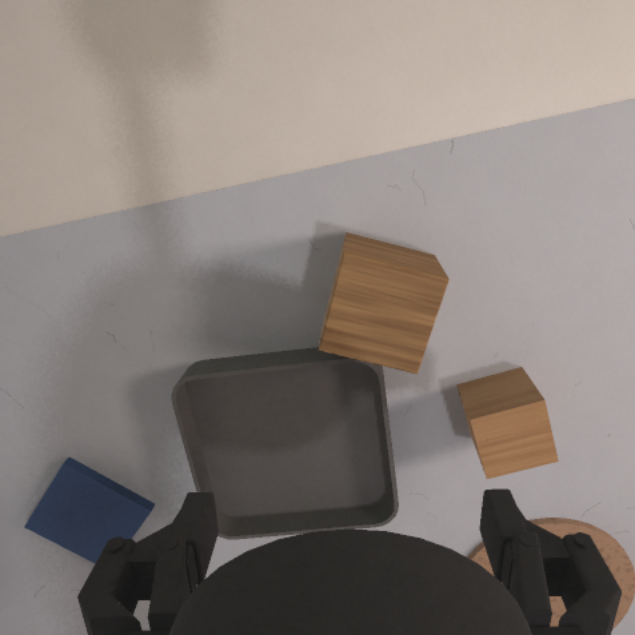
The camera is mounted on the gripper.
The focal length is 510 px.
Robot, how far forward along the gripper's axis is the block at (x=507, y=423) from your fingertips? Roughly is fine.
About 5 centimetres along the axis.

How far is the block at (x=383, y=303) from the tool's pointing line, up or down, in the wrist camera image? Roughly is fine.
5 centimetres up relative to the gripper axis.

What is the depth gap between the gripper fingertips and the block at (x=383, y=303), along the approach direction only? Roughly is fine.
5 centimetres ahead.

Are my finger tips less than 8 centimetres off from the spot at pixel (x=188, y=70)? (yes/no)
no

